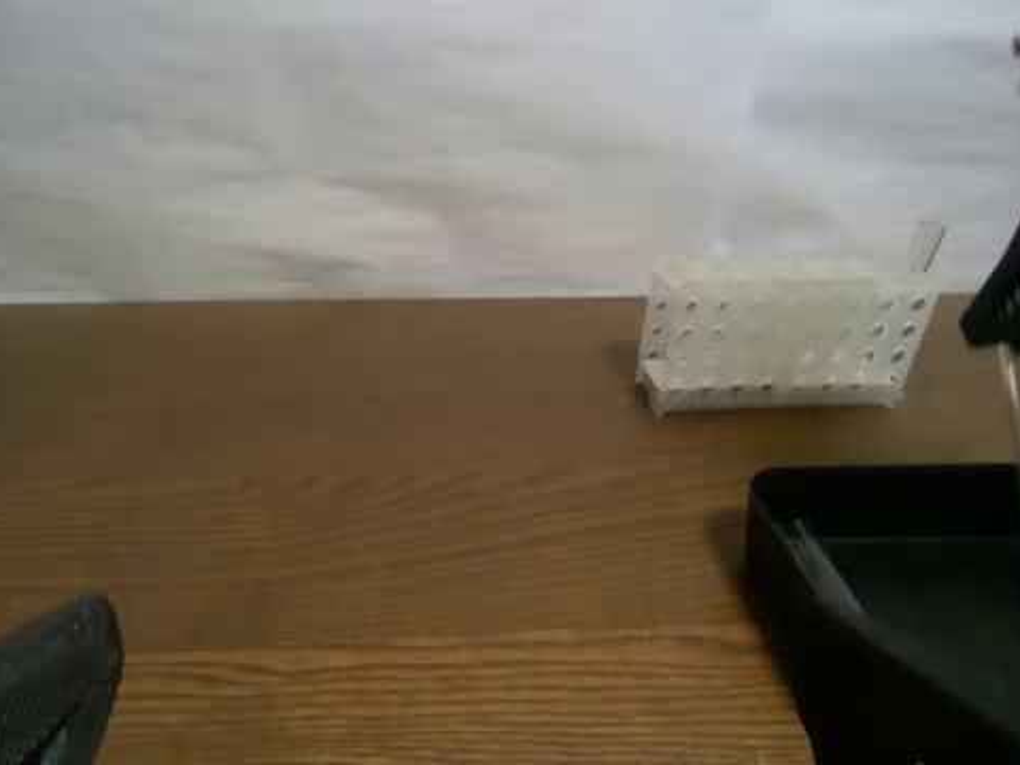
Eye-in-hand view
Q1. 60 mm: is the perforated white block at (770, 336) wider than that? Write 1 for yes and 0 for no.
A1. 1

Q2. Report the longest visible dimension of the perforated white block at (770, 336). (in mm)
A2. Maybe 187 mm.

